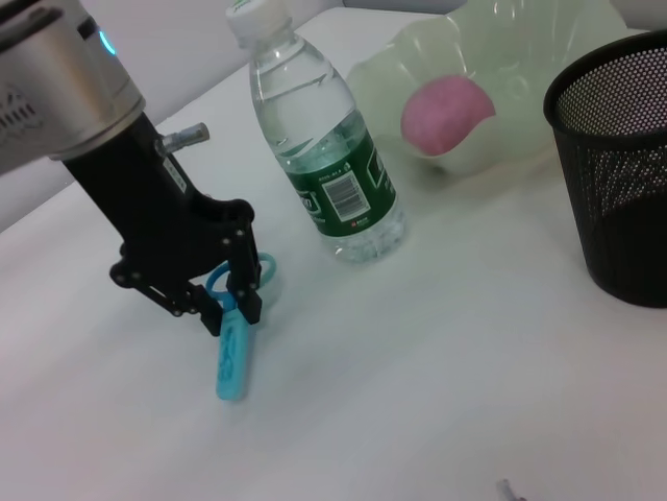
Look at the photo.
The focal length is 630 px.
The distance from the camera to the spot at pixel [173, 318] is 473 millimeters.
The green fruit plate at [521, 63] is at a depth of 520 millimeters.
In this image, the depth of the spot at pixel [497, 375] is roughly 316 millimeters.
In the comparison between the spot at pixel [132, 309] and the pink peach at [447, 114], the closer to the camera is the pink peach at [447, 114].
